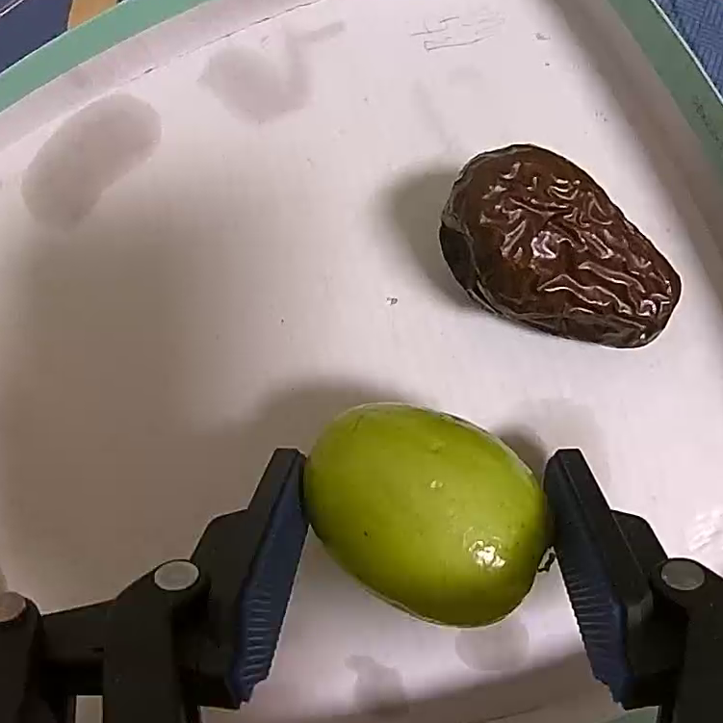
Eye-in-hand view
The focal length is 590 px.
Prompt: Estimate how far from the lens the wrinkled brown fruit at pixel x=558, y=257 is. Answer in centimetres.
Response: approx. 11.6 centimetres

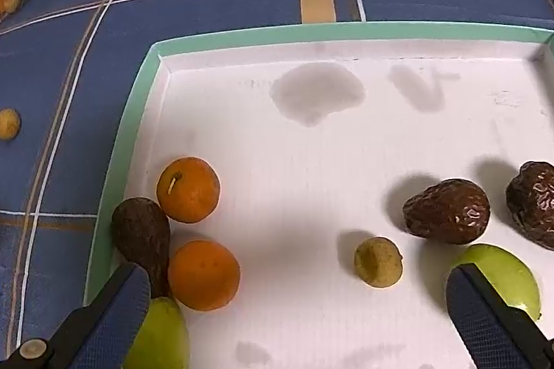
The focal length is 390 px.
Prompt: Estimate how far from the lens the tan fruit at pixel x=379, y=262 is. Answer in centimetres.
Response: approx. 17.3 centimetres

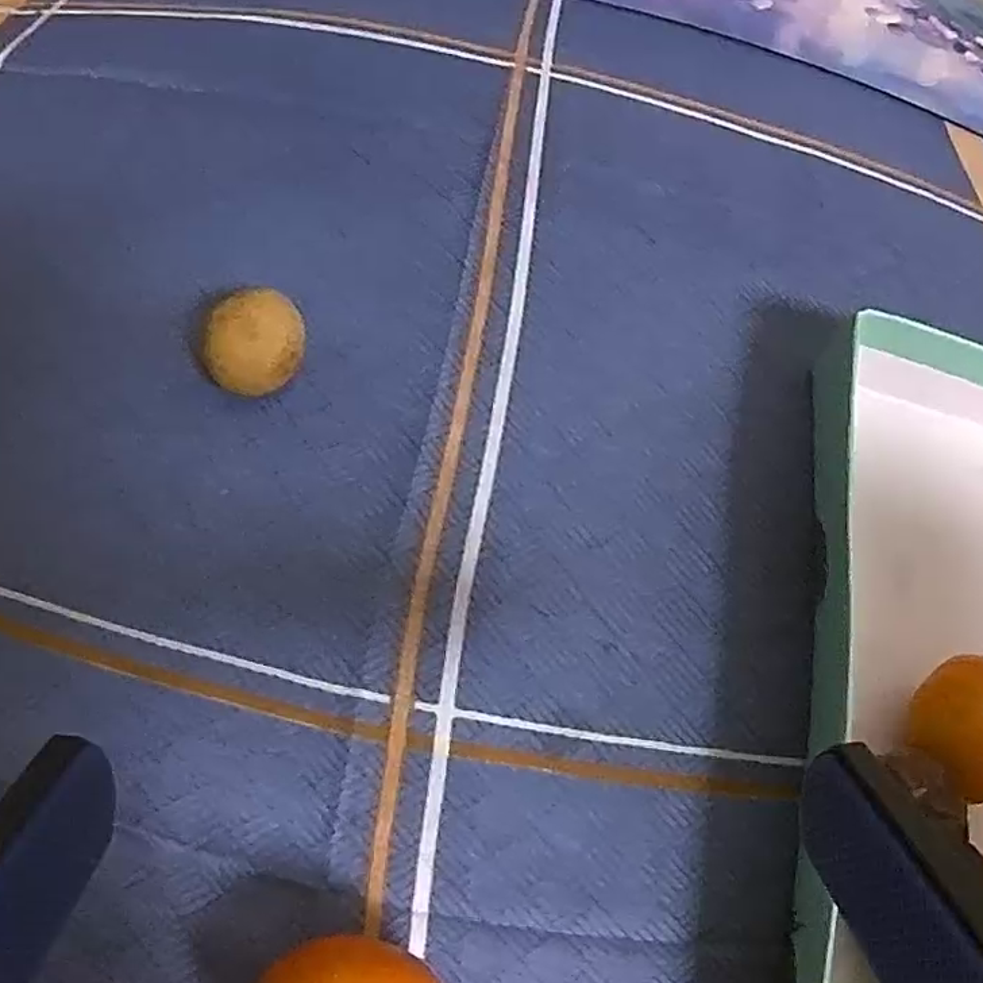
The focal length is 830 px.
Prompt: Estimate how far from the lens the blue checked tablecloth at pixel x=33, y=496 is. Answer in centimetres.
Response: approx. 18.3 centimetres

